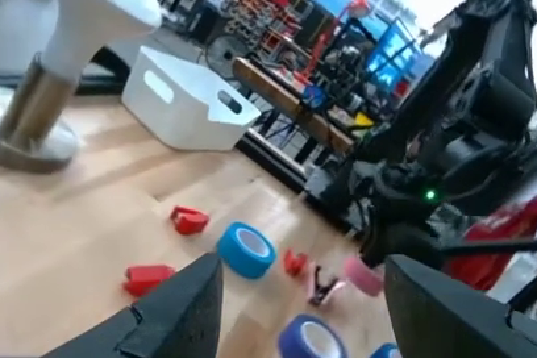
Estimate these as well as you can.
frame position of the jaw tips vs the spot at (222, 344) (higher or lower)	Higher
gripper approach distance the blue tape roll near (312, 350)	21.2 centimeters
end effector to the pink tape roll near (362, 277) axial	37.6 centimeters
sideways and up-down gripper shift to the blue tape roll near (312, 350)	Right: 3.1 centimeters, down: 19.4 centimeters
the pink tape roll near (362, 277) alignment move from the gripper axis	Right: 11.2 centimeters, down: 21.3 centimeters
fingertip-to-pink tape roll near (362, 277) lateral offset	Right: 11.2 centimeters
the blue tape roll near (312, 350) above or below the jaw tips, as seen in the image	Below
